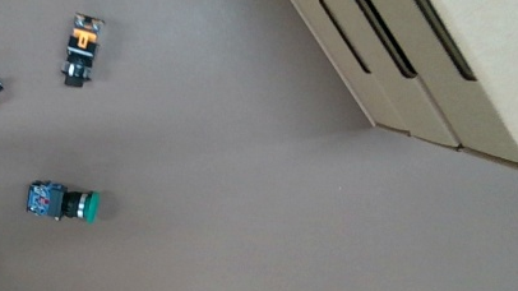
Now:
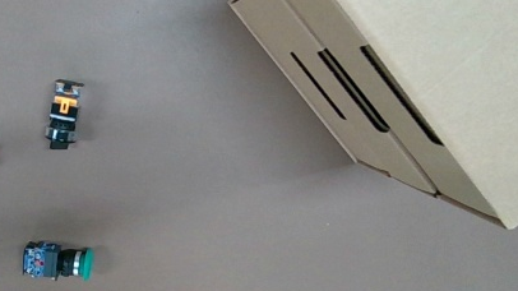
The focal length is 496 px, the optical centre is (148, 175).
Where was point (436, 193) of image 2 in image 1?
[459, 146]
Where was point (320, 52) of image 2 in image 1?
out of view
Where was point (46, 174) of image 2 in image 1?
[58, 111]
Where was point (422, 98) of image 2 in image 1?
[459, 26]
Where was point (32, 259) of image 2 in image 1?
[37, 197]
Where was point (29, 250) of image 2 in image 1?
[35, 187]
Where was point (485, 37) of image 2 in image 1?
out of view
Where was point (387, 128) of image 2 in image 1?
[414, 74]
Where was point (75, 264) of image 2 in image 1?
[80, 206]
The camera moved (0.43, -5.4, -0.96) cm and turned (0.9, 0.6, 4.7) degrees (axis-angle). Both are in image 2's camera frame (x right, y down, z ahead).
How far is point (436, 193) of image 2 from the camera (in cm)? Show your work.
Same point in image 1: (459, 146)
Lens distortion: small
Without the rotation = (459, 146) rotated by (-0.9, -0.6, -4.7) degrees = (448, 129)
Parallax in y = 129 - 193 = -64 px
Pixels from centre = 129 - 175 = -46 px
Depth = (focal length * move down - pixels from centre * move ahead) / parallax = (496 * (-5.4) - (-46) * (-0.96)) / (-64) = (-2678.4 - 44.16) / (-64) = -2722.56 / (-64) = 42.5 cm
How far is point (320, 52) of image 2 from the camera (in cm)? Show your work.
Same point in image 1: out of view, so can't triangulate
Estimated depth ≈ 40.5 cm
